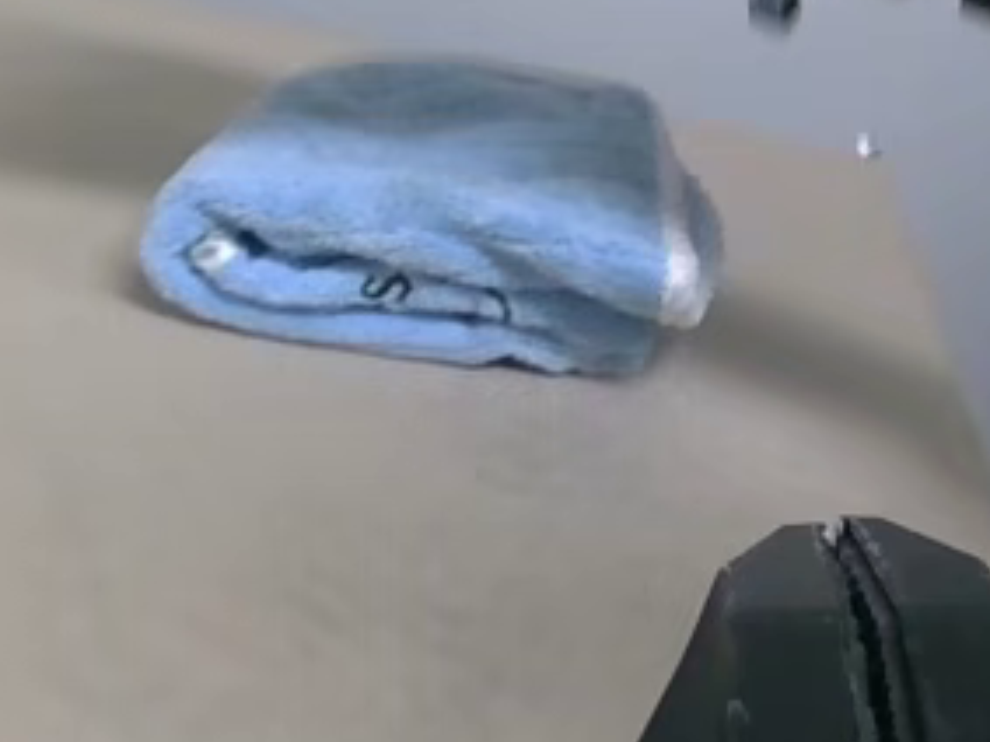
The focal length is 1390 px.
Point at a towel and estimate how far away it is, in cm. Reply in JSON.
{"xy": [432, 211], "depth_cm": 39.2}
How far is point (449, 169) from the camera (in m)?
0.409
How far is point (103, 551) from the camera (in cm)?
29.7
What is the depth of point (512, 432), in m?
0.388
